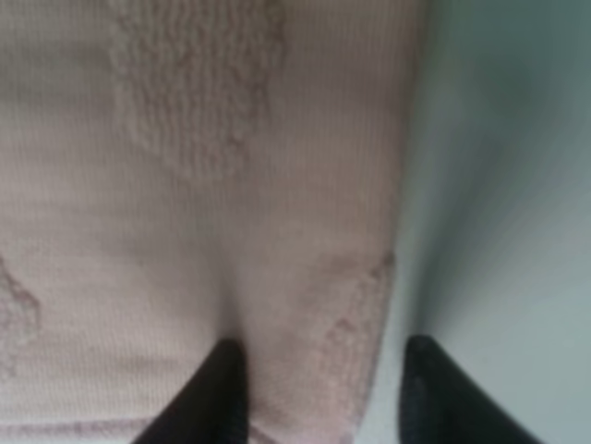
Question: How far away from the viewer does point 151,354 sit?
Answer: about 11.8 centimeters

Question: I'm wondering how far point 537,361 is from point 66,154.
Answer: about 10.5 centimeters

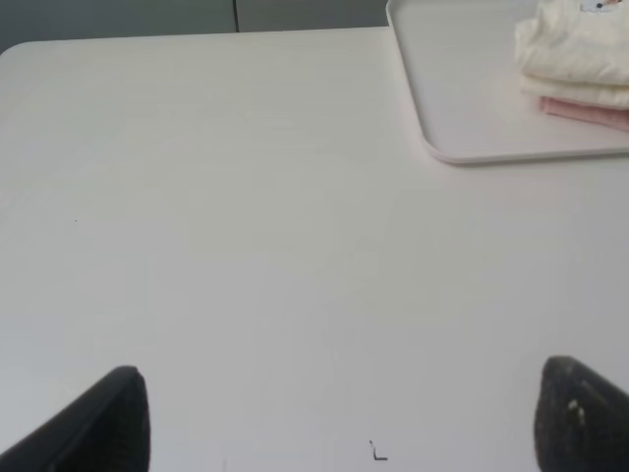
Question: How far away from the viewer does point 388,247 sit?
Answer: about 46.6 centimeters

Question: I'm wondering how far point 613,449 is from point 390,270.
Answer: about 36.7 centimeters

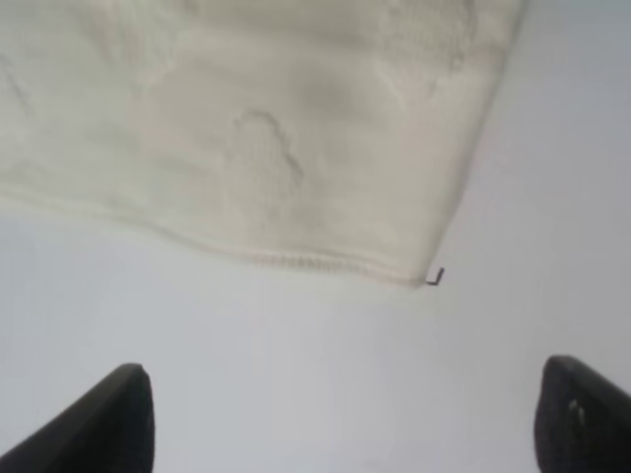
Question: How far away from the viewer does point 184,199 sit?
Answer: about 22.1 centimeters

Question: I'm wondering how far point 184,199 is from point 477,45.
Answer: about 11.4 centimeters

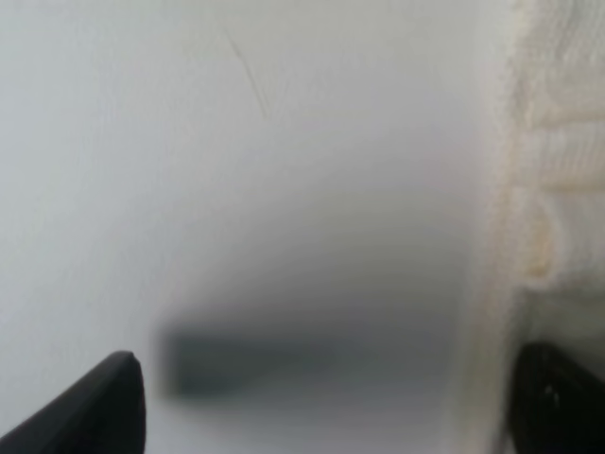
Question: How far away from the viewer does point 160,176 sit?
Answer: about 11.3 centimeters

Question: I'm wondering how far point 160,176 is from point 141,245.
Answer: about 1.6 centimeters

